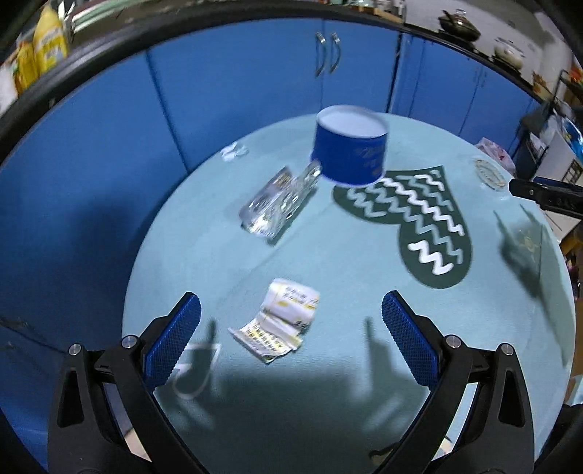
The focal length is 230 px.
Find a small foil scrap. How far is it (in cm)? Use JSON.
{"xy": [264, 216], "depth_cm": 15.3}
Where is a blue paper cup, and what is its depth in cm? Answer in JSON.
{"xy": [351, 133], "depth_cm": 17.3}
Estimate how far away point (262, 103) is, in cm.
33.3
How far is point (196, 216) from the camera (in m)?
0.194
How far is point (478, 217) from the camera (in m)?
0.181
